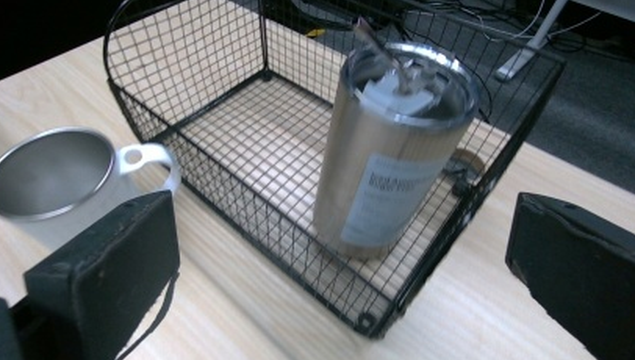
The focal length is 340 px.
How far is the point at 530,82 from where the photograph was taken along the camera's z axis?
154.7 centimetres

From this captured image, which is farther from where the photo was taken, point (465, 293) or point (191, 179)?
point (191, 179)

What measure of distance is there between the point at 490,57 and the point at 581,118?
0.472 m

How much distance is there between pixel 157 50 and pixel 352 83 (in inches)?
16.91

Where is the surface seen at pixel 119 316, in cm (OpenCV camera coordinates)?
(-3.7, 2.6, 6.3)

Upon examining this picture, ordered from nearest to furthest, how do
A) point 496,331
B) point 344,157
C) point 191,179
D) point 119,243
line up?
point 119,243
point 344,157
point 496,331
point 191,179

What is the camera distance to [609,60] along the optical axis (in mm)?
1687

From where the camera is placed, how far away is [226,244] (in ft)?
1.069

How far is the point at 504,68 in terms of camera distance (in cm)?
154.1

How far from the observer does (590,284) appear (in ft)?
0.215

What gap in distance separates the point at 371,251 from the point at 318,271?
53 millimetres

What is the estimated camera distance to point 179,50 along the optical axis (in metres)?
0.516

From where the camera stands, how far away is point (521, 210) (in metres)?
0.081

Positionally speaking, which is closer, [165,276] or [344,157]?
[165,276]

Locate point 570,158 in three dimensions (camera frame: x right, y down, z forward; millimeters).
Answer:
(945, -79, 1282)

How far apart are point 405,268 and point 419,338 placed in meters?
0.061

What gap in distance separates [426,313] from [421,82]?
0.198m

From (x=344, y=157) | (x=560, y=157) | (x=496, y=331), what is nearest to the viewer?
(x=344, y=157)

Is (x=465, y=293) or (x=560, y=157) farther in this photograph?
(x=560, y=157)

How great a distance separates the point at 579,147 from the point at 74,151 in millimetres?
1599

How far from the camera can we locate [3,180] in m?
0.247

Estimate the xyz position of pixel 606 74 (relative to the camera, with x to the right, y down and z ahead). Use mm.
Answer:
(1358, -497, 1615)

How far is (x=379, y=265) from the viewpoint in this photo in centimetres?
32.1
